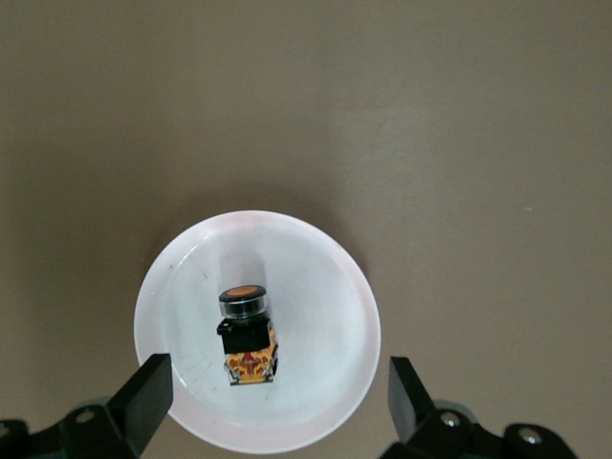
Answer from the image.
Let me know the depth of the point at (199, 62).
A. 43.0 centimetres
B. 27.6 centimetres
B. 27.6 centimetres

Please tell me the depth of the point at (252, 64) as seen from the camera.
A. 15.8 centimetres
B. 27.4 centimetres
B. 27.4 centimetres

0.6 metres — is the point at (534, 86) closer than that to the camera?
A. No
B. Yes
B. Yes

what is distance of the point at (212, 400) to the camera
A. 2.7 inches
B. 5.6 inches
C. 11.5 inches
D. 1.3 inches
C. 11.5 inches

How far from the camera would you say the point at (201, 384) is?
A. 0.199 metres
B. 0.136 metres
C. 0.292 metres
C. 0.292 metres

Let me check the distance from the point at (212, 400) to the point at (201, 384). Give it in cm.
1.5 centimetres

